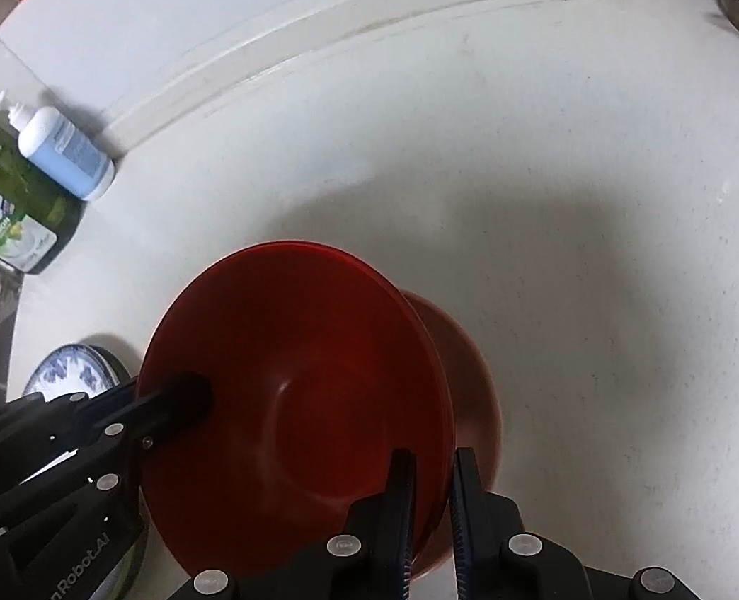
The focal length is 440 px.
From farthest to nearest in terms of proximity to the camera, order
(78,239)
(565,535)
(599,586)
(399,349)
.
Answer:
(78,239) > (565,535) > (399,349) > (599,586)

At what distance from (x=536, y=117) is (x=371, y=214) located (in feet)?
0.44

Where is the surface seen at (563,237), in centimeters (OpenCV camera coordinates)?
(10.8, -3.7, 22.7)

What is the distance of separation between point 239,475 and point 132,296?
235 millimetres

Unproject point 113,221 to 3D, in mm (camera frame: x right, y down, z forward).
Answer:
(-260, -83, 381)

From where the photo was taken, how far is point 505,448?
0.19 m

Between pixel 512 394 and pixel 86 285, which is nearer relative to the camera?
pixel 512 394

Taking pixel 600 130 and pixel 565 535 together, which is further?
pixel 600 130

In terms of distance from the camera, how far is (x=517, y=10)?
0.33 meters

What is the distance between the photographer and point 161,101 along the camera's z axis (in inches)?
15.47

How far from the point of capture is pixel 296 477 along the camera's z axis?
160 mm

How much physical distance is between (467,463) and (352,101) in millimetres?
307

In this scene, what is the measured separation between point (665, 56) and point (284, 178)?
0.33m

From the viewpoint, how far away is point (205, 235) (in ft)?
1.05

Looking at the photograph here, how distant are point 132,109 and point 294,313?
403mm

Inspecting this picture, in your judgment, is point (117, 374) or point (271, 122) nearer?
point (117, 374)

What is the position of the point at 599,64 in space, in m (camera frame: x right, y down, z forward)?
(0.173, -0.194, 0.274)

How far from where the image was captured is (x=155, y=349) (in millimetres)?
144

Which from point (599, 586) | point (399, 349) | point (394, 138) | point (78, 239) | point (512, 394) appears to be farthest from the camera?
point (78, 239)

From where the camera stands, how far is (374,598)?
6.3 cm

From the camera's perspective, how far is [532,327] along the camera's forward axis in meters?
0.21

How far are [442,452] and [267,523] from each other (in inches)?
3.51

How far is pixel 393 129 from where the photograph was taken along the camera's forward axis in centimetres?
30.0
